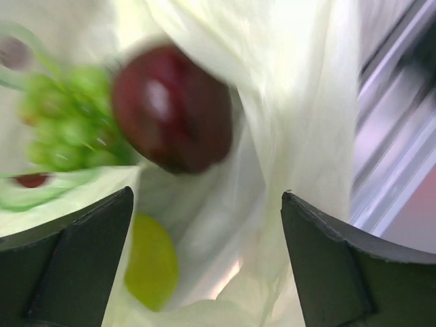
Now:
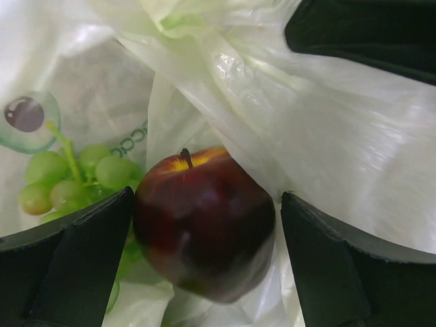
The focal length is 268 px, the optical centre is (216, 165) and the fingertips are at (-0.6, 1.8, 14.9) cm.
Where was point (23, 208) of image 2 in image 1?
[21, 119]
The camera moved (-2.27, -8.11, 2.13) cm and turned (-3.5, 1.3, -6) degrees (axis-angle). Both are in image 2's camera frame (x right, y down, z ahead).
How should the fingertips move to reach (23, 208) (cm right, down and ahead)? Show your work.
Match in image 1: (21, 119)
Lens distortion: small
Without the rotation = (21, 119) rotated by (3.5, -1.3, 6) degrees = (15, 80)
Parallax in y = 80 - 208 = -128 px
Pixels from centre = 80 - 165 = -85 px
Depth = (focal length * move down - pixels from centre * move ahead) / parallax = (268 * (-8.11) - (-85) * 2.13) / (-128) = (-2173.48 - (-181.05)) / (-128) = -1992.43 / (-128) = 15.6 cm
Right of the camera ≈ -11.5 cm
Down from the camera ≈ 2.6 cm
From the fingertips = (right, down, depth) - fingertips = (-11.5, 2.6, 15.6) - (-0.6, 1.8, 14.9) = (-10.9, 0.8, 0.7) cm
Between the fingers? no
